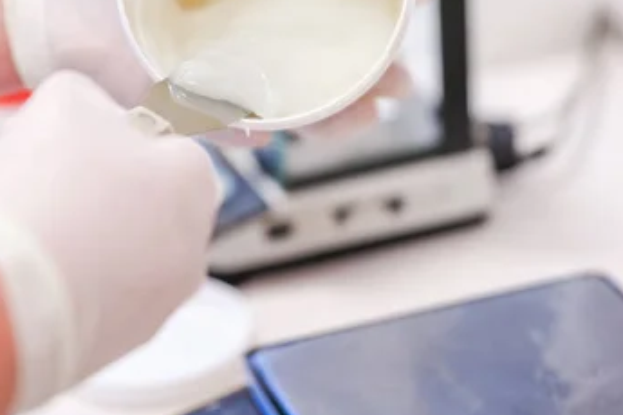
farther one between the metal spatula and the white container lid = white container lid
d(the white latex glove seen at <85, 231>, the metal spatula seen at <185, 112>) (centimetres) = 7
